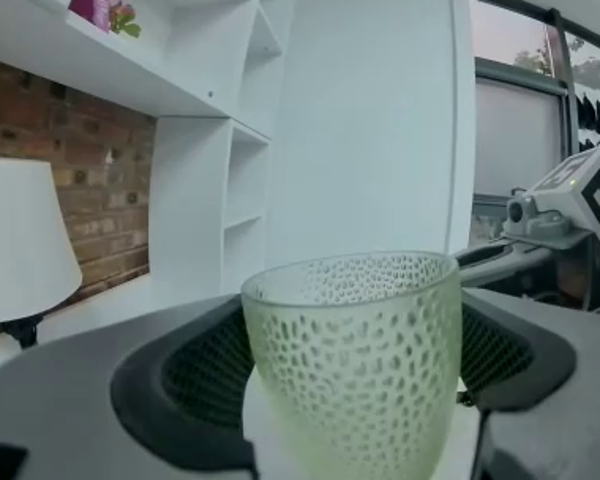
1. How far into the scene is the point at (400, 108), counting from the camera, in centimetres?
around 80.2 centimetres
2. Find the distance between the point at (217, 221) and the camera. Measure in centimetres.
around 55.9 centimetres
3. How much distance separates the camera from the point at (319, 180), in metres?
around 0.915 metres
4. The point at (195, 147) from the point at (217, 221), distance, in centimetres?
around 18.4 centimetres
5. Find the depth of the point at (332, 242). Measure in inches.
around 37.9 inches
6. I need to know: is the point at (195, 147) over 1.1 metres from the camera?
no
